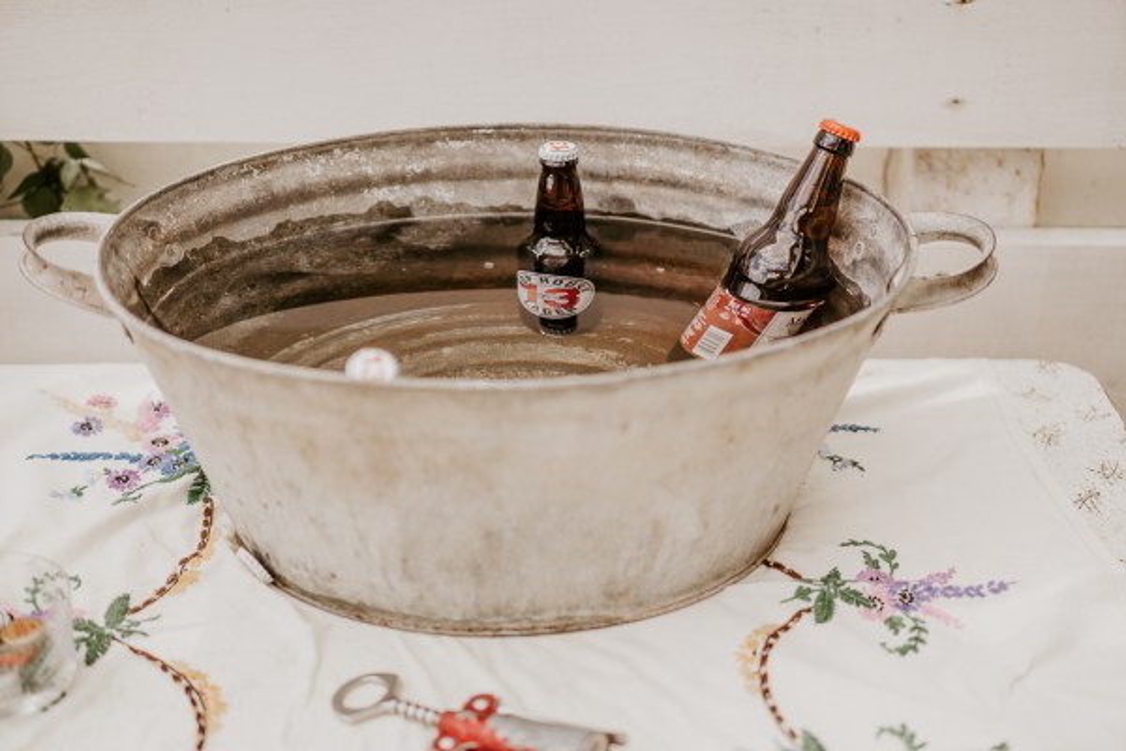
- bigger object the galvanized metal tub at [488, 449] | the rusty metal rim at [488, 387]: The galvanized metal tub.
- depth to the rusty metal rim at [488, 387]: 0.96 meters.
- longest extent of the bottle label at [738, 325]: 0.11 meters.
